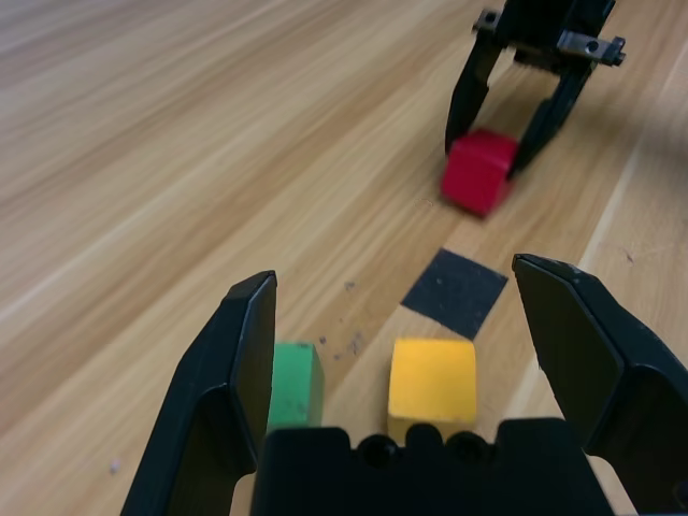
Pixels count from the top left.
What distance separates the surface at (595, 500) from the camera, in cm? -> 5.3
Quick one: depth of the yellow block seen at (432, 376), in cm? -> 19.1
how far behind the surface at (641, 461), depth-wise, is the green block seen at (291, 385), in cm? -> 11.3
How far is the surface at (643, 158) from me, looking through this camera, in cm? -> 32.8
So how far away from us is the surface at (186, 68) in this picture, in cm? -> 46.1
